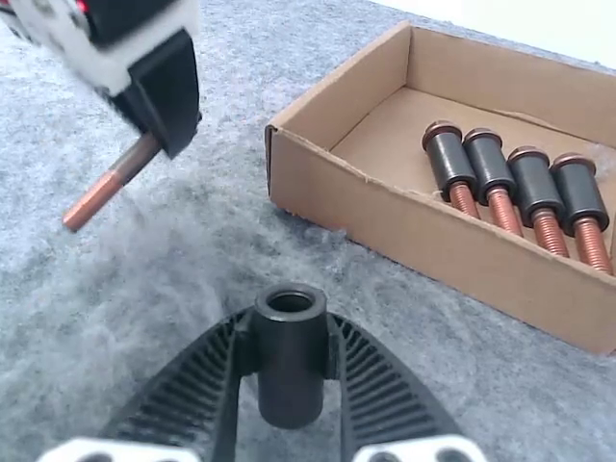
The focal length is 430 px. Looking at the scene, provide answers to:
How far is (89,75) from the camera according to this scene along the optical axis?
127 mm

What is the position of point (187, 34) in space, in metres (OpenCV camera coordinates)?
(-0.041, -0.061, 0.136)

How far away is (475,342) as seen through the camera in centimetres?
16.4

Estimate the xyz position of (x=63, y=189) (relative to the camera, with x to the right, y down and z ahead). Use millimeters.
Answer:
(-120, -20, 204)

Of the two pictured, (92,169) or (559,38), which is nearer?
(92,169)

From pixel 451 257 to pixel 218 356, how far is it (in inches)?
4.03

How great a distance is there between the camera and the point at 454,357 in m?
0.159

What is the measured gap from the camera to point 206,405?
0.085 m

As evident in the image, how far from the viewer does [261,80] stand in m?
0.302

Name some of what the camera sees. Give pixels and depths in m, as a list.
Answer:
- black sleeve (288, 357): 0.107 m
- cardboard box (386, 206): 0.166 m
- bolt (106, 189): 0.160 m

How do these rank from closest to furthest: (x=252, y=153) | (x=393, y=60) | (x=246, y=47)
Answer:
(x=252, y=153), (x=393, y=60), (x=246, y=47)

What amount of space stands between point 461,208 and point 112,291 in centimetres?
15.4

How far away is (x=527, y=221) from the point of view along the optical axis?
0.204m

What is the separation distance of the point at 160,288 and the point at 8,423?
6.2 cm

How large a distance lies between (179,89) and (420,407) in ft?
0.397

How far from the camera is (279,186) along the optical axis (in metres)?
0.194

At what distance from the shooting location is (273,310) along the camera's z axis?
4.22 inches

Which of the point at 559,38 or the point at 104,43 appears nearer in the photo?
the point at 104,43
